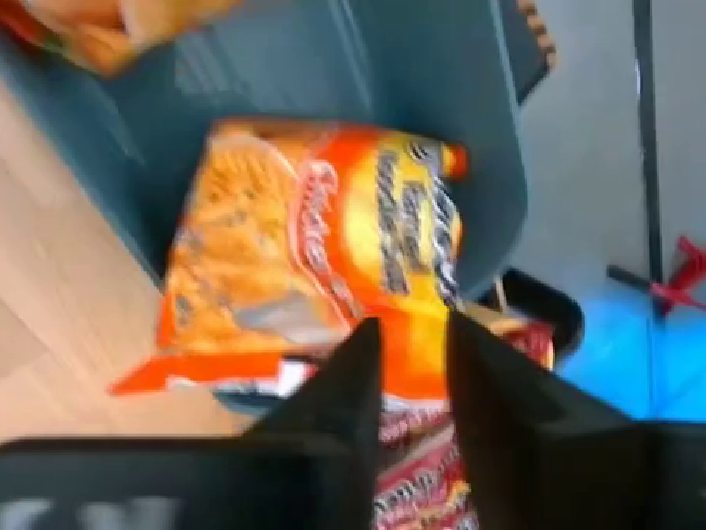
From where the picture was taken, point (355,137) is about 19cm away.
Measured point to point, point (537,271) and the teal bin seen at (334,66) are 155cm apart.
Of point (303,329) and the teal bin seen at (334,66), nearest the camera position is point (303,329).
The distance from the camera to point (537,271) is 162cm.
Measured from the camera, the closer of the orange chicken packet seen at (311,256) and point (705,258) is the orange chicken packet seen at (311,256).
Taking depth into account, the orange chicken packet seen at (311,256) and point (434,202) are 5cm apart.
Point (396,465) has a depth from the camera of 20cm.
As the crow flies, point (396,465) to point (705,258) is 235cm.
